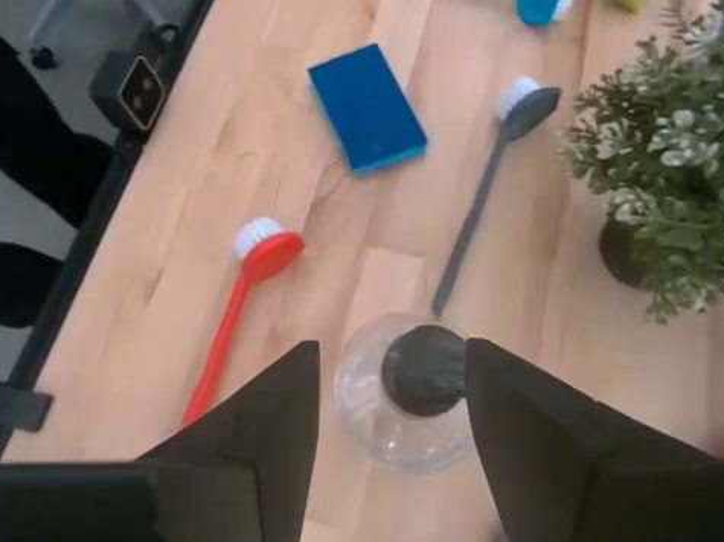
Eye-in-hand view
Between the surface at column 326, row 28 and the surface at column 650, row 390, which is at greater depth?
the surface at column 326, row 28
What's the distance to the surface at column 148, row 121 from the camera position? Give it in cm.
~39.4 centimeters
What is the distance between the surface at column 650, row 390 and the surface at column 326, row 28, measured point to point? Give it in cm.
~38.6 centimeters
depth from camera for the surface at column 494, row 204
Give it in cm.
~38.0 centimeters
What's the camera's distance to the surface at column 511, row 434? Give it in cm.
~8.2 centimeters
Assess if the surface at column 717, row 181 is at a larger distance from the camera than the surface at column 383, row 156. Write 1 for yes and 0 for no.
0
